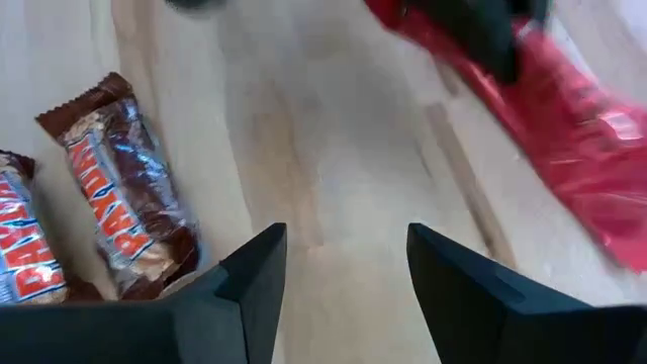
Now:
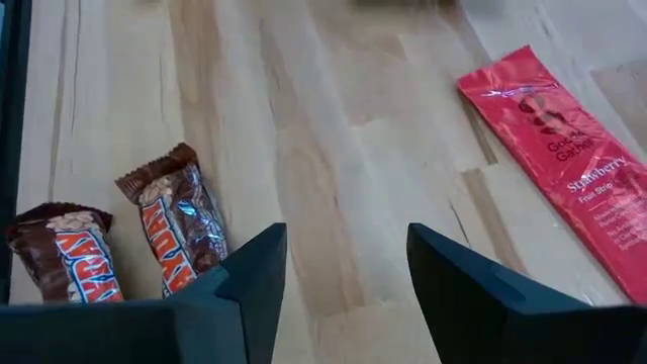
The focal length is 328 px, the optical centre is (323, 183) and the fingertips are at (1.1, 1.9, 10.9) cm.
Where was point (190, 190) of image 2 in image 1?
[125, 125]
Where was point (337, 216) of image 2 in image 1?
[293, 155]
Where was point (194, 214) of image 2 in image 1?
[130, 151]
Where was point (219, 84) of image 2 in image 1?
[161, 19]
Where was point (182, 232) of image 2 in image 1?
[115, 169]
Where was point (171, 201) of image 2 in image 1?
[102, 136]
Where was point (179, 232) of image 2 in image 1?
[111, 168]
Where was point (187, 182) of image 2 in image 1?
[121, 116]
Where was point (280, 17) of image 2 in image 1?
out of view
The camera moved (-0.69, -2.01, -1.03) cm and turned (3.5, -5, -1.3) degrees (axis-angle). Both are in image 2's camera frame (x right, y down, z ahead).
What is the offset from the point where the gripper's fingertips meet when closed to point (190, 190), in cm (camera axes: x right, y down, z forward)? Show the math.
Match in image 1: (125, 125)
Lens distortion: small
Corrected for the turn = (125, 125) rotated by (-3.5, 5, 1.3) degrees = (165, 144)
Disparity in y = 144 - 190 = -46 px
Pixels from centre = 144 - 183 = -39 px
Depth = (focal length * move down - pixels from centre * move ahead) / disparity = (328 * (-2.01) - (-39) * (-1.03)) / (-46) = (-659.28 - 40.17) / (-46) = -699.45 / (-46) = 15.2 cm
Right of the camera = (x - centre x) * depth / focal length = (190 - 323) * 15.2 / 328 = -6.2 cm
Down from the camera = (y - centre y) * depth / focal length = (190 - 183) * 15.2 / 328 = 0.3 cm
From the fingertips = (right, down, depth) - fingertips = (-6.2, 0.3, 15.2) - (1.1, 1.9, 10.9) = (-7.3, -1.6, 4.3) cm
Between the fingers? no
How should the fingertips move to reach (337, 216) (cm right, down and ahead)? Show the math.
Match in image 1: (293, 155)
Lens distortion: small
Corrected for the turn = (293, 155) rotated by (-3.5, 5, 1.3) degrees = (322, 175)
Disparity in y = 175 - 216 = -41 px
Pixels from centre = 175 - 183 = -8 px
Depth = (focal length * move down - pixels from centre * move ahead) / disparity = (328 * (-2.01) - (-8) * (-1.03)) / (-41) = (-659.28 - 8.24) / (-41) = -667.52 / (-41) = 16.3 cm
Right of the camera = (x - centre x) * depth / focal length = (337 - 323) * 16.3 / 328 = 0.7 cm
Down from the camera = (y - centre y) * depth / focal length = (216 - 183) * 16.3 / 328 = 1.6 cm
From the fingertips = (right, down, depth) - fingertips = (0.7, 1.6, 16.3) - (1.1, 1.9, 10.9) = (-0.4, -0.3, 5.4) cm
Between the fingers? no
